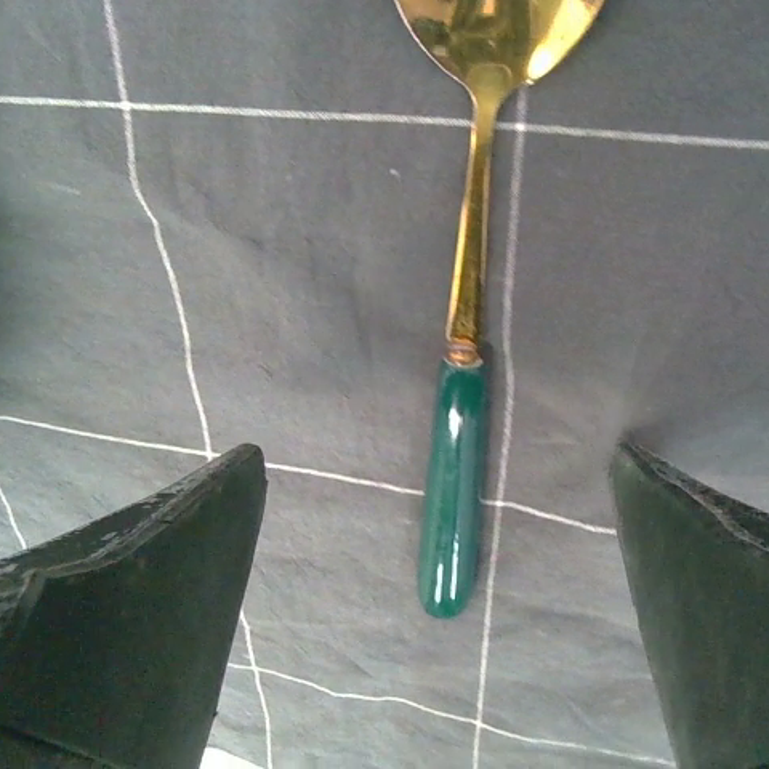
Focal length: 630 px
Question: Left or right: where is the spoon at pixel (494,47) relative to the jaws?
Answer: Right

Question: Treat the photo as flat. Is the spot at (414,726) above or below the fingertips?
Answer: Below

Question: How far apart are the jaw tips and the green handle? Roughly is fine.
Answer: 30 mm

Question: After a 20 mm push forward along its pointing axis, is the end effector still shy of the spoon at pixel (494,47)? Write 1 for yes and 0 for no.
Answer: 1

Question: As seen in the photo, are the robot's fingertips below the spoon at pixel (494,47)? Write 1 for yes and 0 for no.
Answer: 1

